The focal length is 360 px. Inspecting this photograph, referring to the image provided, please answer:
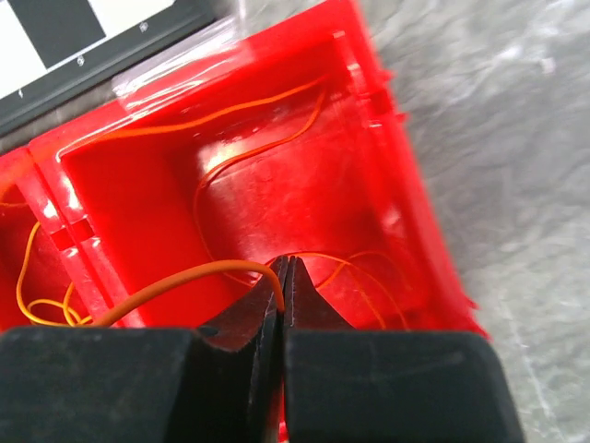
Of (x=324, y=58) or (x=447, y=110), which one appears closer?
(x=324, y=58)

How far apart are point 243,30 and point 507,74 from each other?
137 mm

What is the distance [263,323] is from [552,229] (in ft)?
0.62

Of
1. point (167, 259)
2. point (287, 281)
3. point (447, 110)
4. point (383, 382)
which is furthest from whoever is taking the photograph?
point (447, 110)

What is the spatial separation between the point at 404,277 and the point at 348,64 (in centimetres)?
13.0

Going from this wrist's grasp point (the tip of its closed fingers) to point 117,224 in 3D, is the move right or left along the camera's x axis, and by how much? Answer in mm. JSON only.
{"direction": "left", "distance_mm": 65}

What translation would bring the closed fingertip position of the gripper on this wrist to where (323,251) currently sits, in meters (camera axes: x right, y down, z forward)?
(0.017, 0.000, 0.056)

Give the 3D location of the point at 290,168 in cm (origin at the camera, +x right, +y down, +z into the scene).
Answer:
(-0.6, -2.8, 19.7)

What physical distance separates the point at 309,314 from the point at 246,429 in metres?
0.03

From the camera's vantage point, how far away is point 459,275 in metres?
0.21

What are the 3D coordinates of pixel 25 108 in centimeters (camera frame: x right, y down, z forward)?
(-13.8, -5.5, 17.9)

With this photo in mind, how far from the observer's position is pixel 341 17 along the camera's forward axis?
0.363 feet

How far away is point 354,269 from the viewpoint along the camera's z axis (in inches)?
8.13

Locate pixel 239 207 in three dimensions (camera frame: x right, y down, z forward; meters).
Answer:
(-0.035, -0.007, 0.202)

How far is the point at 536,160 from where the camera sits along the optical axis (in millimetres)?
192

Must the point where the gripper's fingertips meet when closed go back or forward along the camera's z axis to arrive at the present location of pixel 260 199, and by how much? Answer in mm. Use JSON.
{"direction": "forward", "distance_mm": 51}

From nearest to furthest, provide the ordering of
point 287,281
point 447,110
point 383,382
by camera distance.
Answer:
point 383,382 < point 287,281 < point 447,110

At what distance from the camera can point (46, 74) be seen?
0.574ft

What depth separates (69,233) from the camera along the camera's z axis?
12.8 centimetres

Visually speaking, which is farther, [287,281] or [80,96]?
[80,96]

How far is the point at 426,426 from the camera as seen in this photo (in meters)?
0.03

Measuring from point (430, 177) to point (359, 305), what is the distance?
8.2 cm

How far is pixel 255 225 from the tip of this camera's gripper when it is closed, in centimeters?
6.0

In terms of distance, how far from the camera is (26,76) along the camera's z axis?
0.18 m

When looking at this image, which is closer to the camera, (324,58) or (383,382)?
(383,382)

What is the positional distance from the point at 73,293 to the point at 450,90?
24.0 centimetres

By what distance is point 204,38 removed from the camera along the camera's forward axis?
180 millimetres
